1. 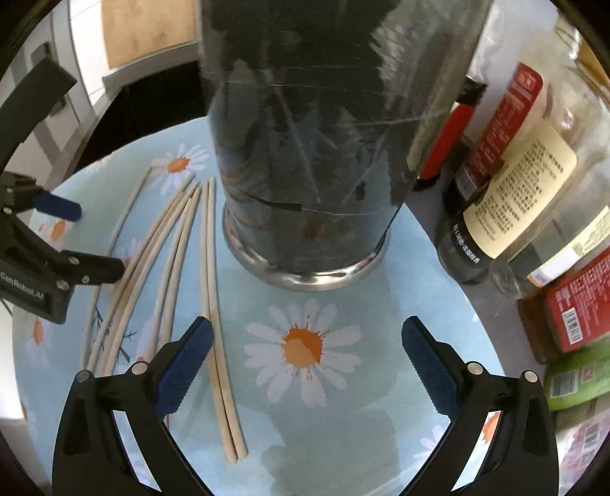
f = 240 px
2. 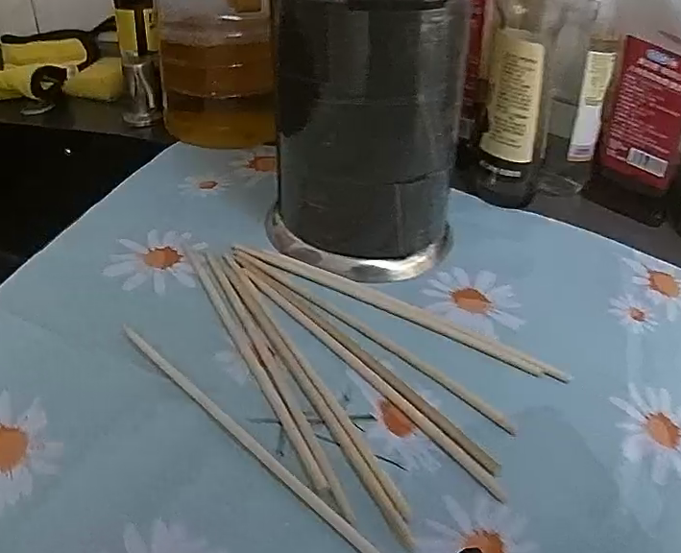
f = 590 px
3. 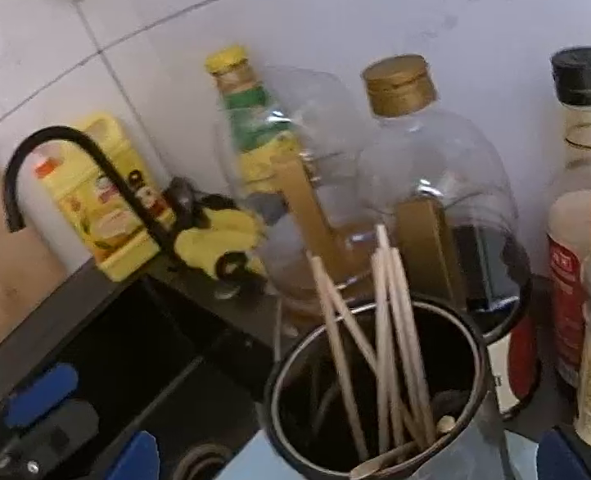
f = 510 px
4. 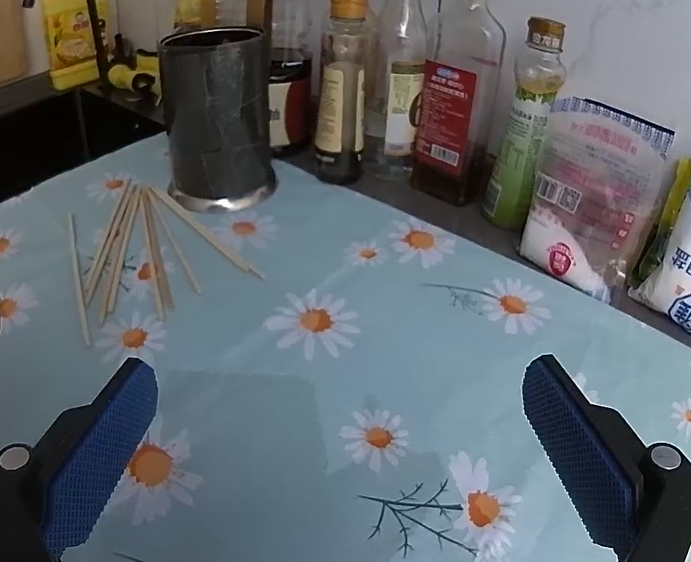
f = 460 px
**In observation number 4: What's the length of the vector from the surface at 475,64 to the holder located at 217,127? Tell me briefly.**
roughly 24.5 cm

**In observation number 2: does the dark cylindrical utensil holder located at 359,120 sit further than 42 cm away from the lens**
No

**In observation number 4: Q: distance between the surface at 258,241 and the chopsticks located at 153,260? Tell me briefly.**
About 9.6 cm.

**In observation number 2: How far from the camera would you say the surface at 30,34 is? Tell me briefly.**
62.5 cm.

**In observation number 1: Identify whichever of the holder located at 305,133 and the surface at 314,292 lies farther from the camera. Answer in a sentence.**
The surface at 314,292 sits farther back.

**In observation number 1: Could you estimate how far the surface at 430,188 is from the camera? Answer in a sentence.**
The surface at 430,188 sits about 19.4 cm away.

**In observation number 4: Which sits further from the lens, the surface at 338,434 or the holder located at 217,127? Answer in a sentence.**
The holder located at 217,127 is further.

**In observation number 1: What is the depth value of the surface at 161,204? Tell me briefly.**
Somewhere near 15.9 cm.

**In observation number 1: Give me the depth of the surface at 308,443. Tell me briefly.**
9.3 cm or so.

